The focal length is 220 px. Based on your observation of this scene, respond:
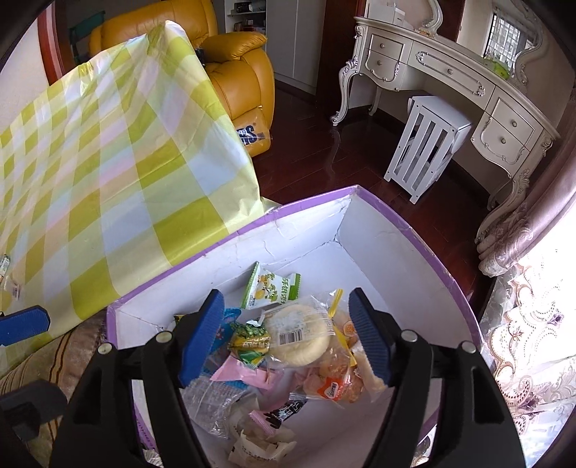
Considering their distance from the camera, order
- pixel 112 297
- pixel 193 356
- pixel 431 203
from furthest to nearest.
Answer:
pixel 431 203
pixel 112 297
pixel 193 356

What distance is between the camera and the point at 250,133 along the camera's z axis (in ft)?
2.999

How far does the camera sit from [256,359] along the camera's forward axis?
195 mm

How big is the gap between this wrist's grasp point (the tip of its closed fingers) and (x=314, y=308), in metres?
0.103

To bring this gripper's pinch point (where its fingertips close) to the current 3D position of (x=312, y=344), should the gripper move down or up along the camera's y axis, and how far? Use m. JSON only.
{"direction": "down", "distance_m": 0.070}

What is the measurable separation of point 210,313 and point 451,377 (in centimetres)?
10.6

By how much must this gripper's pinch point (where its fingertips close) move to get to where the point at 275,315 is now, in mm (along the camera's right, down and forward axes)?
(-14, 47, 98)

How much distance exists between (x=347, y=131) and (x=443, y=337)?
1.417 m

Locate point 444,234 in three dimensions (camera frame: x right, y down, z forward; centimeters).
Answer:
(79.4, -1.2, 91.4)

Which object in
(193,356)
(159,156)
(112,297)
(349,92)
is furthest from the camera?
(349,92)

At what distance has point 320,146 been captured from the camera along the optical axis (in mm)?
1209

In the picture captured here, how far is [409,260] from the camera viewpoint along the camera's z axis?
0.223 metres

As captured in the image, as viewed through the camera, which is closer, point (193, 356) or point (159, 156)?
point (193, 356)

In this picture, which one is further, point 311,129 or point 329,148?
point 311,129

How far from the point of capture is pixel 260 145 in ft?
3.196

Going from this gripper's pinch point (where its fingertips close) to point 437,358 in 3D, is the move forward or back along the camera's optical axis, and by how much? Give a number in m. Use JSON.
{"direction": "back", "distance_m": 0.069}

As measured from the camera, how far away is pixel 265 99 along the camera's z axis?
2.957ft

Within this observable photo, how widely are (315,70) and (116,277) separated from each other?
1891 millimetres

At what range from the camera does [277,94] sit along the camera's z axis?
162.1 centimetres

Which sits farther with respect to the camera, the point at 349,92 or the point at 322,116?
the point at 322,116

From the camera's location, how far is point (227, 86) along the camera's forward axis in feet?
2.469

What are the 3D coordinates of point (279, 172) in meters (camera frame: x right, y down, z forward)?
(-0.036, -0.322, 1.068)

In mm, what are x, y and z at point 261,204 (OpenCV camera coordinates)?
(-22, -28, 191)

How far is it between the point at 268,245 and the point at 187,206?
102 mm

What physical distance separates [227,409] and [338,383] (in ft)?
0.390

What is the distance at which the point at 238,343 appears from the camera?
19.7cm

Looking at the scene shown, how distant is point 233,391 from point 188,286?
0.402 ft
